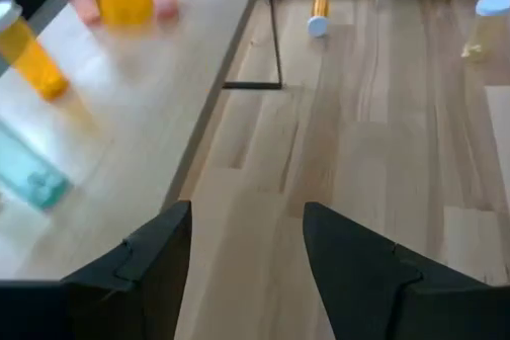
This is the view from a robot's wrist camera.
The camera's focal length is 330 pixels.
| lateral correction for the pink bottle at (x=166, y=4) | left |
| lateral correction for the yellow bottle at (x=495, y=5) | right |
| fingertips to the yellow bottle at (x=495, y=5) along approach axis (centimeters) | 23.7 |
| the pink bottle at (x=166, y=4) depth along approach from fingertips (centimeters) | 18.9 |
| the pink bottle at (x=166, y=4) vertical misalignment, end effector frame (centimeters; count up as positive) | 8.3 |
